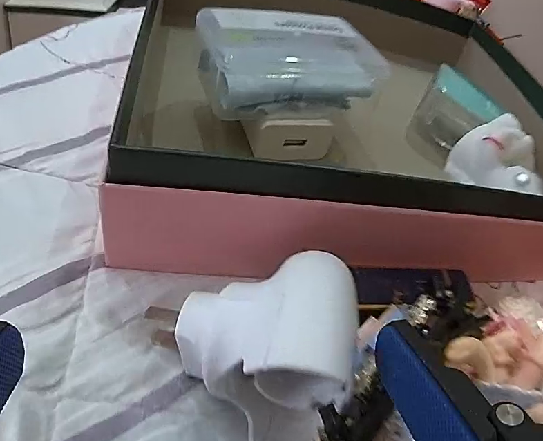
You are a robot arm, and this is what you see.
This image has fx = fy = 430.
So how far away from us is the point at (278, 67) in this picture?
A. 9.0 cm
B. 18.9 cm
B. 18.9 cm
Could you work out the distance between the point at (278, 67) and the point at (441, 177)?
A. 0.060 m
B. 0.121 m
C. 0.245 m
B. 0.121 m
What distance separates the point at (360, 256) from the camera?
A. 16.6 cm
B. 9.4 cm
A. 16.6 cm
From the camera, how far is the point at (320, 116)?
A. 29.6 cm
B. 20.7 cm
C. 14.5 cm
B. 20.7 cm
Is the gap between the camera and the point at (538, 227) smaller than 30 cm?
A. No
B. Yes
B. Yes
